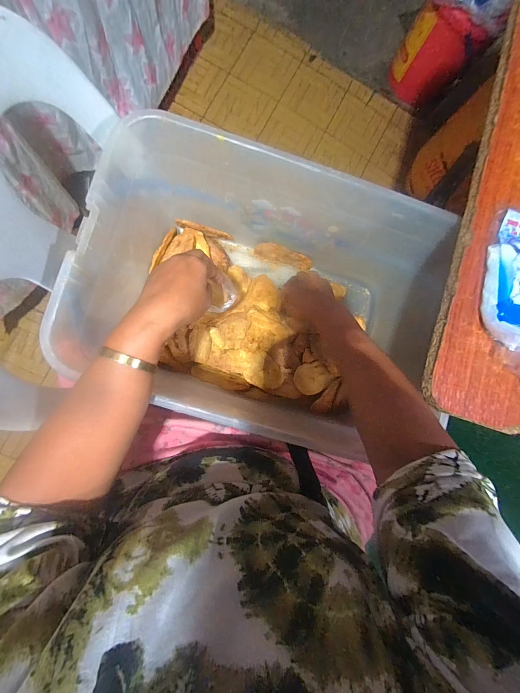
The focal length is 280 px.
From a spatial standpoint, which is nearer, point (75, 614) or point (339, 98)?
point (75, 614)

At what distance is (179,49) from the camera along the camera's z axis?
86.9 centimetres

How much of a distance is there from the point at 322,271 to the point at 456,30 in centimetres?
109.2

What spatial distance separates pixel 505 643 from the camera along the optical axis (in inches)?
6.23

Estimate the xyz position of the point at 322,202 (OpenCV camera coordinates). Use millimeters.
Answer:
(88, -200, 390)

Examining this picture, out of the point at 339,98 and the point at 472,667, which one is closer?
the point at 472,667

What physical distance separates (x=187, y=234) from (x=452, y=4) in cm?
122.9

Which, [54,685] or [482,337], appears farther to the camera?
[482,337]

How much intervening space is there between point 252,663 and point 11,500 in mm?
220

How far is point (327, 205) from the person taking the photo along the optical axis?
1.288 ft

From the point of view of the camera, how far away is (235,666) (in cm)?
17.3

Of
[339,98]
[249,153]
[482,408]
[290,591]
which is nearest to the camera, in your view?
[290,591]

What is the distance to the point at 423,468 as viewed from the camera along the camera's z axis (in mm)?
255

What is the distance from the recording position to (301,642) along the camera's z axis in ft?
0.61

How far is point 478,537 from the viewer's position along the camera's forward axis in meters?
0.21

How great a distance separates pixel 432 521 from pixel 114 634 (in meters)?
0.23

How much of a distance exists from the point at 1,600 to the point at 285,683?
6.93 inches

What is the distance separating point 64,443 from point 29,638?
0.12 meters

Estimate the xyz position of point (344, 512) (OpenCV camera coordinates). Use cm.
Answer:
(12.9, 25.2, 42.6)

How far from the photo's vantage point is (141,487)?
1.194 feet

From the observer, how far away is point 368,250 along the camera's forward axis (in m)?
0.48

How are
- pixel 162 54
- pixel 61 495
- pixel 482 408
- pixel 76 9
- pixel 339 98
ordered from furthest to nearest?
pixel 339 98, pixel 162 54, pixel 76 9, pixel 482 408, pixel 61 495

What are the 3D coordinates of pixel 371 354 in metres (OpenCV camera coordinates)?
(0.133, 0.009, 0.334)
